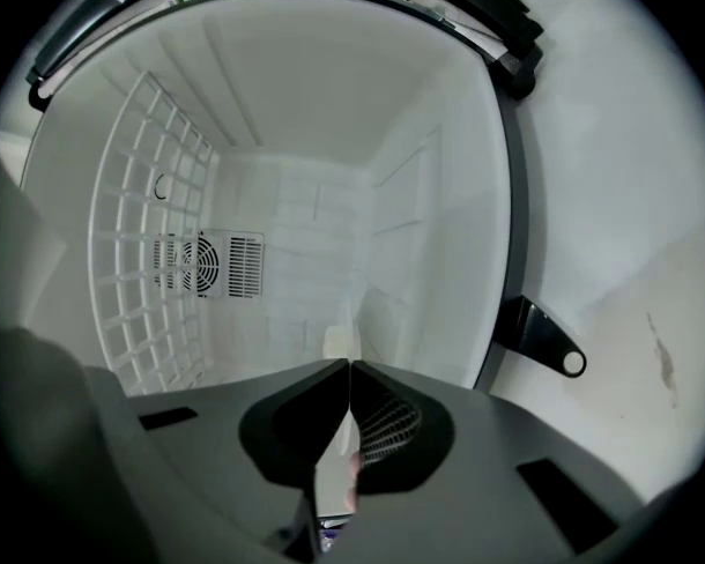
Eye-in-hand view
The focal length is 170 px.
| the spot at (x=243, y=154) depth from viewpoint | 19.3 centimetres |
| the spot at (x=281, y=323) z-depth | 25.5 centimetres |
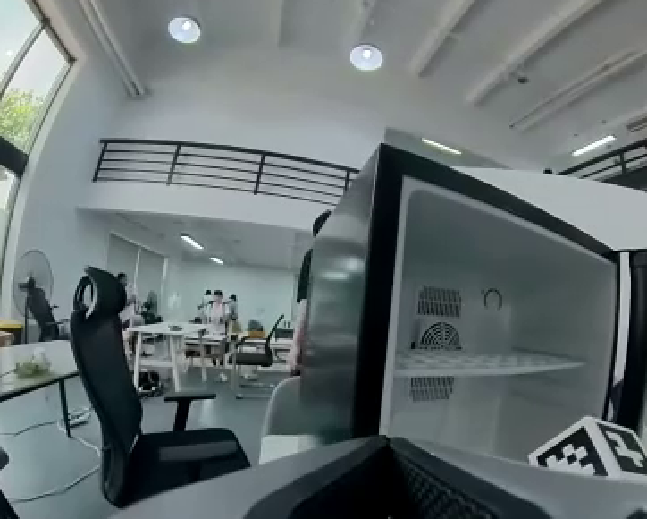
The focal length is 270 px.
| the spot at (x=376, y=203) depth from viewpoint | 19.3 centimetres |
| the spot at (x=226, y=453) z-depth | 75.5 centimetres |
